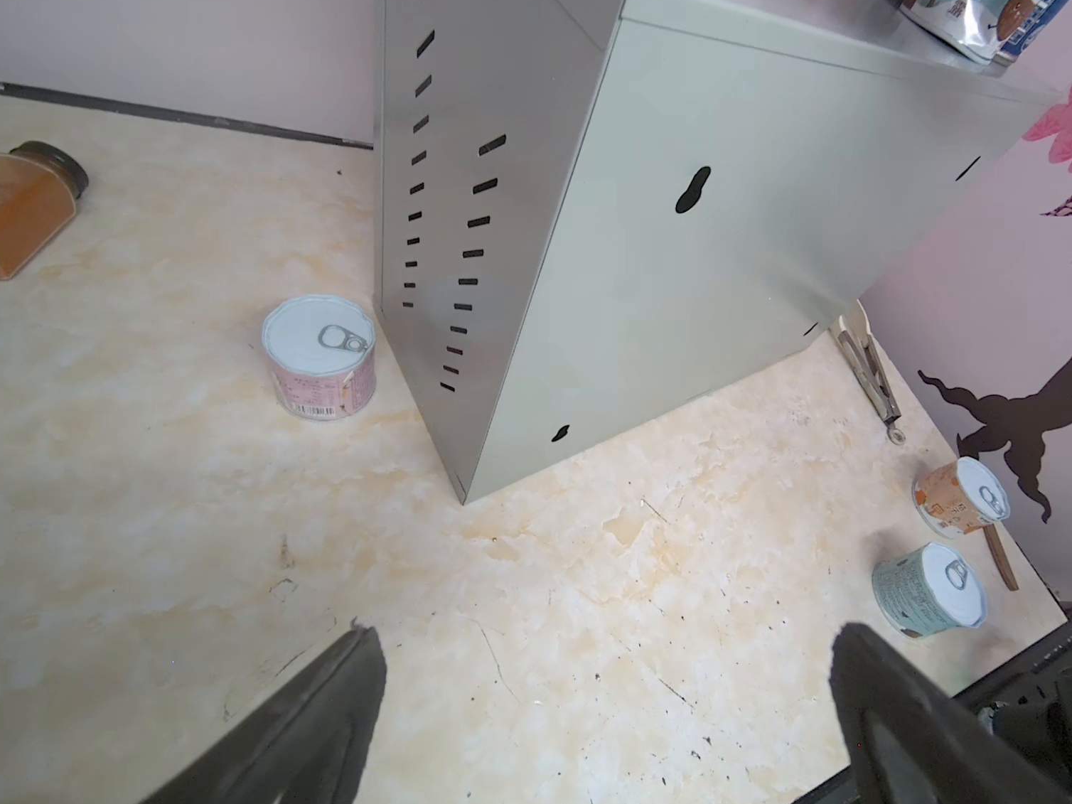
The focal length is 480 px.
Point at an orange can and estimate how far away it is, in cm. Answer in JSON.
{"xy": [957, 496], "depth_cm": 55.5}
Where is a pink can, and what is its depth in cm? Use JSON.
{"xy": [318, 355], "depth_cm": 35.3}
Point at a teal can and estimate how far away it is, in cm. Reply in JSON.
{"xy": [933, 587], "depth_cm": 45.1}
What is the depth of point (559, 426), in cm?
37.4
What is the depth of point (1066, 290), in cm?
63.4
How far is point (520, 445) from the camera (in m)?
0.35
